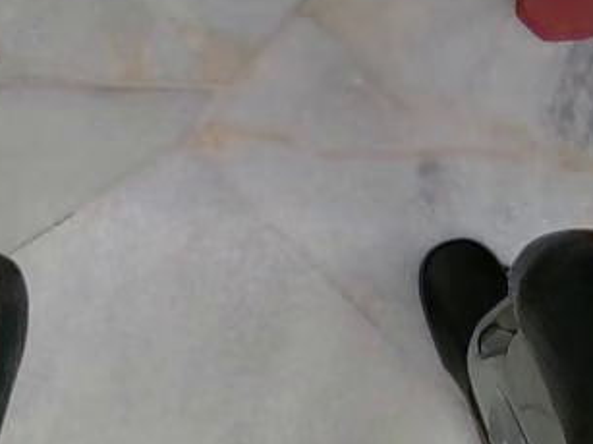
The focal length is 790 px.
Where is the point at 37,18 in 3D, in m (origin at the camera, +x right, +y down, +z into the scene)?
(-0.230, -0.181, 0.676)

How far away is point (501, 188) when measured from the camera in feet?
2.076

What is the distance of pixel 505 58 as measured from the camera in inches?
25.07

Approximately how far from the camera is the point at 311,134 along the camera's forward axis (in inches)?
25.47

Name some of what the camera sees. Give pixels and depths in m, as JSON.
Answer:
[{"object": "floor", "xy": [178, 118], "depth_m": 0.658}]

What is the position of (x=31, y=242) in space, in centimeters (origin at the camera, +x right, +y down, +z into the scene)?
(-23.2, 1.7, 66.8)

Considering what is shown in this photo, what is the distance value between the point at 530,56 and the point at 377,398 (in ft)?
0.972

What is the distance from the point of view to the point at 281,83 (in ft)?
2.137

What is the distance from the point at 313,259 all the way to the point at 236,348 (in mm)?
97

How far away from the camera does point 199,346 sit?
646 mm

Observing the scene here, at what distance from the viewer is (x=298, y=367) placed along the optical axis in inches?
25.07

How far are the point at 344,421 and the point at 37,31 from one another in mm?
426

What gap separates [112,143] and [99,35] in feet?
0.315

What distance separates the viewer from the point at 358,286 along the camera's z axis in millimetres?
636

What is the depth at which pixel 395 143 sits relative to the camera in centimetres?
64.1
